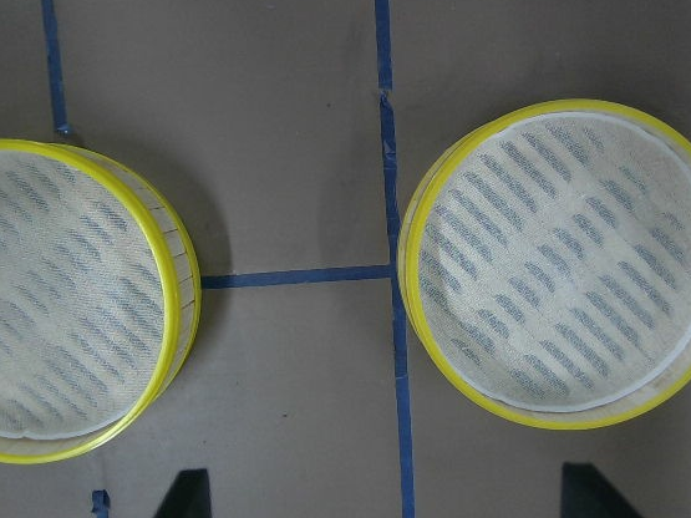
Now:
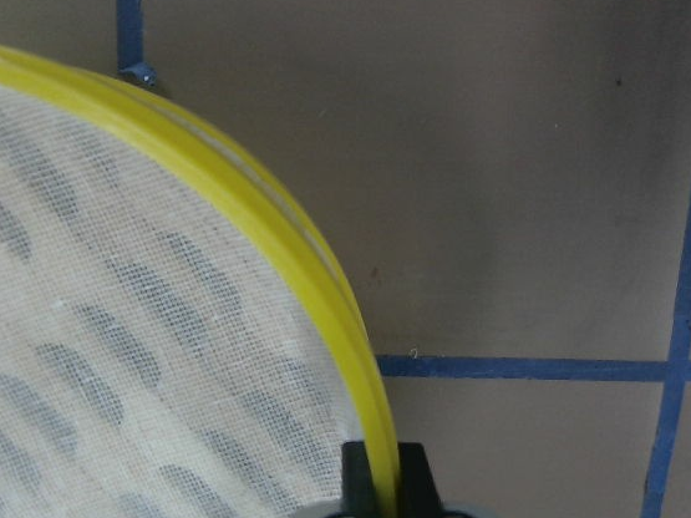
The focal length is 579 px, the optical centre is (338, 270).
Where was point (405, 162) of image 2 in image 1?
[214, 161]
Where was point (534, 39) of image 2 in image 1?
[276, 87]
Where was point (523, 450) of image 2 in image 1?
[312, 327]
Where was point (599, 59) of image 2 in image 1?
[314, 93]
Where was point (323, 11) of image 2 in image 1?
[158, 85]
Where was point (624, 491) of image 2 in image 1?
[380, 350]
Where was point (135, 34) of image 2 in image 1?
[61, 108]
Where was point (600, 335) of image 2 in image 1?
[345, 252]
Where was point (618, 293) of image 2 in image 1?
[351, 225]
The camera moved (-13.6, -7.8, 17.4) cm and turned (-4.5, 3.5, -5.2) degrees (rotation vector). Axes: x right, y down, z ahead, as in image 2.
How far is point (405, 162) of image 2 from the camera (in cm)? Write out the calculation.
In image 1: (214, 161)
Lens distortion: small
Corrected for the turn = (214, 161) rotated by (4.5, -3.5, 5.2) degrees = (187, 98)
Shift in x = 187 - 405 = -218 px
Pixels from centre = 187 - 338 = -151 px
Depth = (focal length × move right - pixels from centre × move ahead) / shift = (579 × (-13.6) - (-151) × 17.4) / (-218) = (-7874.4 - (-2627.4)) / (-218) = -5247 / (-218) = 24.1 cm
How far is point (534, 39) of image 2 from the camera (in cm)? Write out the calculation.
In image 1: (276, 87)
Lens distortion: small
Corrected for the turn = (276, 87) rotated by (4.5, -3.5, 5.2) degrees = (257, 27)
Shift in x = 257 - 534 = -277 px
Pixels from centre = 257 - 338 = -81 px
Depth = (focal length × move right - pixels from centre × move ahead) / shift = (579 × (-13.6) - (-81) × 17.4) / (-277) = (-7874.4 - (-1409.4)) / (-277) = -6465 / (-277) = 23.3 cm
